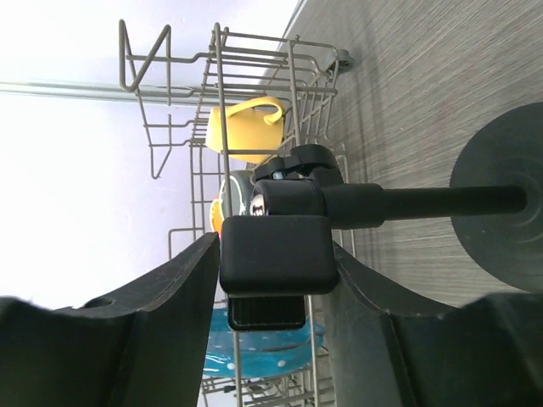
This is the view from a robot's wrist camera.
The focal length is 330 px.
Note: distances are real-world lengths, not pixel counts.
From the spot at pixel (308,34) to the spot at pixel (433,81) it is 28.4 cm.
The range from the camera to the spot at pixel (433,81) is 27.4 cm.
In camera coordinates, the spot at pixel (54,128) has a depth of 74.5 cm.
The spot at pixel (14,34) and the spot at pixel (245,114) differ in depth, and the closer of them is the spot at pixel (245,114).
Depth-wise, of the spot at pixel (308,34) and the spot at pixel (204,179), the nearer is the spot at pixel (308,34).
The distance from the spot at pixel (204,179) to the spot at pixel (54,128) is 35.2 cm.
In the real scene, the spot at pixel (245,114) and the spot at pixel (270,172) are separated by 31.7 cm, point to point.
